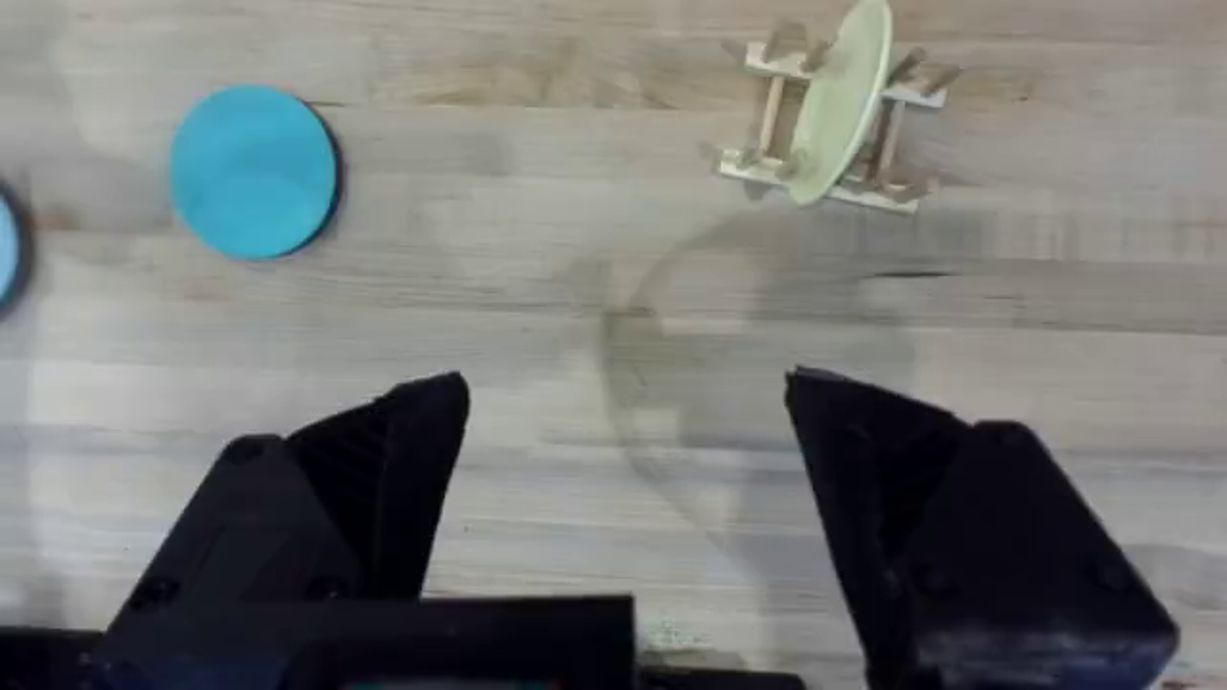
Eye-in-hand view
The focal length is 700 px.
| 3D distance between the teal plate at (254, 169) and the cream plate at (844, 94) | 0.381 metres |
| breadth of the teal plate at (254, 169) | 0.119 metres |
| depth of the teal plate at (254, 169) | 0.474 metres |
